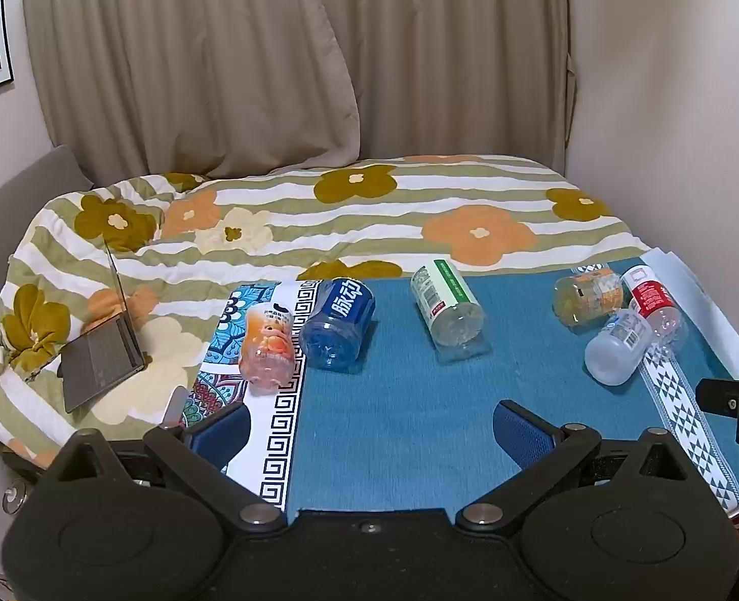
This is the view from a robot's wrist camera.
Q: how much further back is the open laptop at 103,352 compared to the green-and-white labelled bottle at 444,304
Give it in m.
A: 0.314
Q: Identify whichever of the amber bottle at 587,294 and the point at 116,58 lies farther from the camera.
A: point at 116,58
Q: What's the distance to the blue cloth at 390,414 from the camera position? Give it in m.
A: 0.353
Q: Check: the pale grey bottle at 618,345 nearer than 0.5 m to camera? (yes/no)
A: Yes
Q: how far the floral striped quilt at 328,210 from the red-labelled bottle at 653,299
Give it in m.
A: 0.880
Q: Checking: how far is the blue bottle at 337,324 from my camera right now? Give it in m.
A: 0.371
